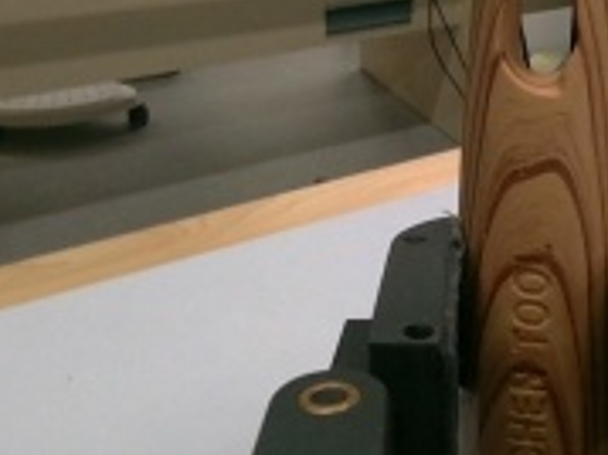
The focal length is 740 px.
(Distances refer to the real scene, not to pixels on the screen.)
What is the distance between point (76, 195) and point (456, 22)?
3.297ft

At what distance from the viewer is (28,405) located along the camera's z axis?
0.418 metres

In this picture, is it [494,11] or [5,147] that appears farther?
[5,147]

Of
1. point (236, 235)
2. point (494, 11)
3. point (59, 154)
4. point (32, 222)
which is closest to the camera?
point (494, 11)

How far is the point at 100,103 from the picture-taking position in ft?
6.819

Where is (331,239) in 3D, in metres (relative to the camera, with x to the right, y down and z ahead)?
(0.021, 0.008, 0.528)

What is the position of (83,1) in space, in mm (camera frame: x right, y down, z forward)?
(-398, -421, 1493)

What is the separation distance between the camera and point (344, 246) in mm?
519

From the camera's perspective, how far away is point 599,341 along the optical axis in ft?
0.294

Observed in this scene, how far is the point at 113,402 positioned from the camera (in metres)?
0.415

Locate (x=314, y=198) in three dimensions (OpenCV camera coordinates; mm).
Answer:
(11, -23, 615)

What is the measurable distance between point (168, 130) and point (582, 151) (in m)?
2.121

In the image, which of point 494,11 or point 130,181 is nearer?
point 494,11

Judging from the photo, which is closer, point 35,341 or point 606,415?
point 606,415

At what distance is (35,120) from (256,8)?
0.749 m

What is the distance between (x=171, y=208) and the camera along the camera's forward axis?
1834mm

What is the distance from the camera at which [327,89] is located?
2.334m

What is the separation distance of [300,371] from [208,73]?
7.064 ft

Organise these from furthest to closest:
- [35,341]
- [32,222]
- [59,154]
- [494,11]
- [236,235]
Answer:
[59,154], [32,222], [236,235], [35,341], [494,11]

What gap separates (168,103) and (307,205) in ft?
5.818

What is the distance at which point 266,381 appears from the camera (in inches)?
16.37

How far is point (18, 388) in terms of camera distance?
0.430 m
